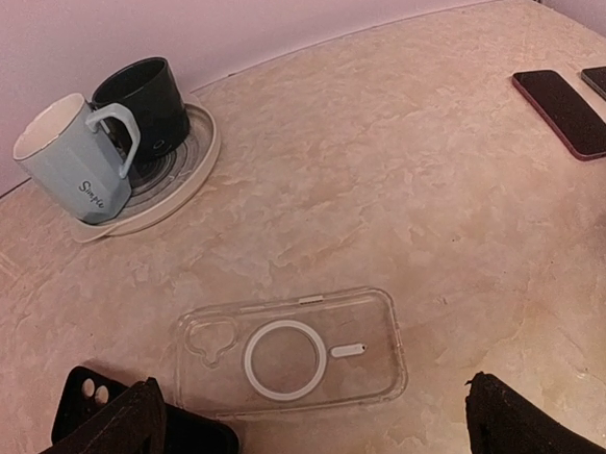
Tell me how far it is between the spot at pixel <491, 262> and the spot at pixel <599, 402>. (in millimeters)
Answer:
~129 millimeters
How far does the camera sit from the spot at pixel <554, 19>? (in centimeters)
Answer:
~46.6 centimeters
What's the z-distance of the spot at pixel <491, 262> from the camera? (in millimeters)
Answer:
~242 millimeters
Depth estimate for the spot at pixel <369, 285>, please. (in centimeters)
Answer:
~25.3 centimeters
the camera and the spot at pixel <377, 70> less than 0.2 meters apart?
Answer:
no
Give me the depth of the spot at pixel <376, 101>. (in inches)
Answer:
~15.0 inches
